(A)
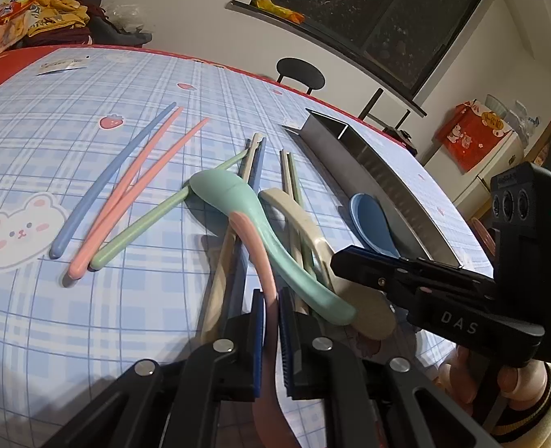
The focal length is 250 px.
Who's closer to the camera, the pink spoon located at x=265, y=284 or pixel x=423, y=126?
the pink spoon located at x=265, y=284
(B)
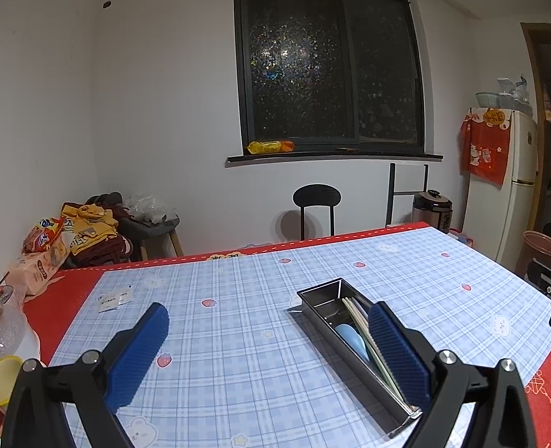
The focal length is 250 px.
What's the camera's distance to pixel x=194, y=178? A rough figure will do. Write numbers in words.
one thousand two hundred seventy-seven millimetres
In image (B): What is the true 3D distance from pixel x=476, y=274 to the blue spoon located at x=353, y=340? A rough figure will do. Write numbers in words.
four hundred twenty millimetres
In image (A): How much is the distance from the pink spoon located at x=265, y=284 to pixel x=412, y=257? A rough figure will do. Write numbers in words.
one hundred sixty-six millimetres
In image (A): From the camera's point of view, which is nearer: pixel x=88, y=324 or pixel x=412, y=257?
pixel x=88, y=324
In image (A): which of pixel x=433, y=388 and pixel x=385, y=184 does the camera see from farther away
pixel x=385, y=184
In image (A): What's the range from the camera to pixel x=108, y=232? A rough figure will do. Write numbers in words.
one hundred fourteen millimetres
